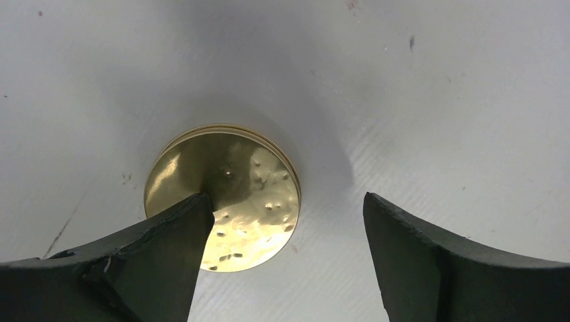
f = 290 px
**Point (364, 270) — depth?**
18.6 centimetres

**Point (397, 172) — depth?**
16.7 centimetres

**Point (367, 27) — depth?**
14.3 centimetres

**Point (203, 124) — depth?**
15.3 centimetres

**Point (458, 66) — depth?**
15.1 centimetres

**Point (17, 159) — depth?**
15.3 centimetres

